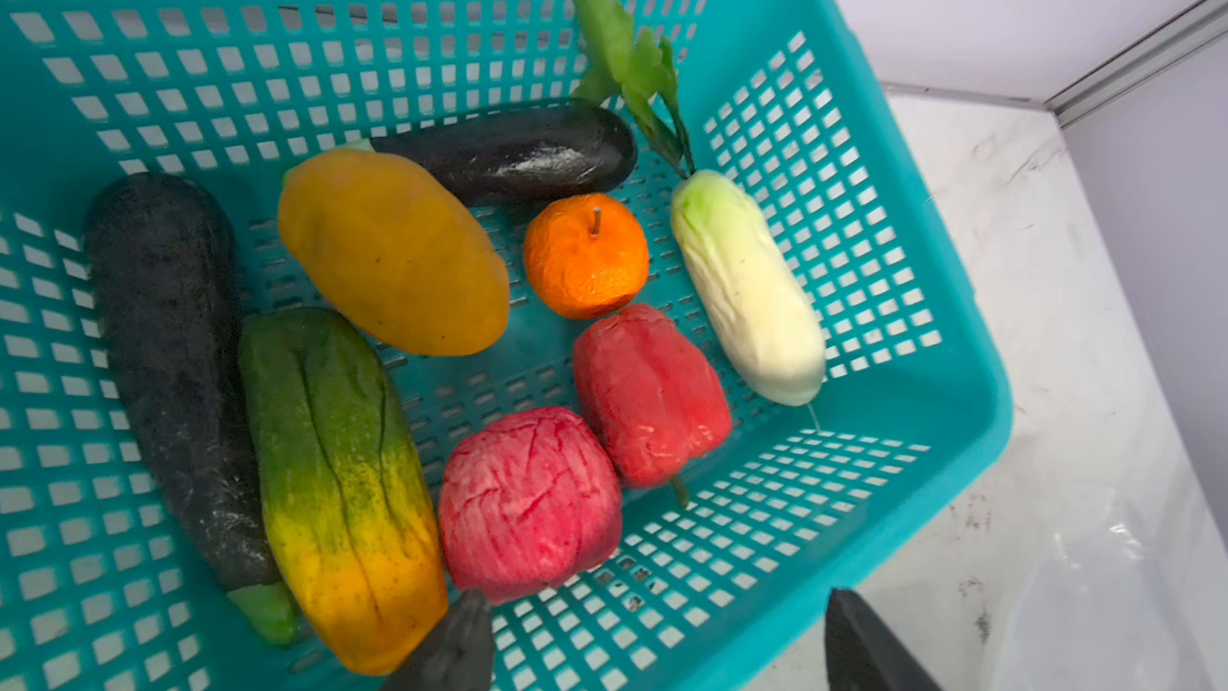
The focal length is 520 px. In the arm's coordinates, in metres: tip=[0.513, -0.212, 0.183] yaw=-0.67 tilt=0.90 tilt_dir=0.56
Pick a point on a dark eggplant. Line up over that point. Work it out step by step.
Dark eggplant: pixel (529, 154)
Going straight down, the gripper lands at: (551, 586)
Offset right in the picture ≈ -0.020 m
Offset up in the picture ≈ 0.170 m
Picture right, in the arm's axes = (cos(yaw), sin(yaw)) = (cos(-0.67), sin(-0.67)) = (0.784, -0.621)
Picture up, in the arm's axes = (-sin(yaw), cos(yaw)) = (0.621, 0.784)
Move = offset right · picture right + offset up · picture up = -0.020 · (0.784, -0.621) + 0.170 · (0.621, 0.784) = (0.090, 0.146) m
Target = tip + move = (0.513, -0.212) + (0.090, 0.146) = (0.603, -0.066) m
Length of the move = √(0.090² + 0.146²) = 0.172 m
Already lined up (within 0.02 m)? 0.172 ≥ 0.02, so no
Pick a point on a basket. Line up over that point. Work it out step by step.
Basket: pixel (202, 30)
Going straight down, the gripper lands at: (551, 586)
Offset right in the picture ≈ -0.130 m
Offset up in the picture ≈ 0.160 m
Picture right, in the arm's axes = (cos(yaw), sin(yaw)) = (cos(-0.67), sin(-0.67)) = (0.784, -0.621)
Picture up, in the arm's axes = (-sin(yaw), cos(yaw)) = (0.621, 0.784)
Move = offset right · picture right + offset up · picture up = -0.130 · (0.784, -0.621) + 0.160 · (0.621, 0.784) = (-0.003, 0.206) m
Target = tip + move = (0.513, -0.212) + (-0.003, 0.206) = (0.510, -0.006) m
Length of the move = √((-0.003)² + 0.206²) = 0.206 m
Already lined up (within 0.02 m)? 0.206 ≥ 0.02, so no
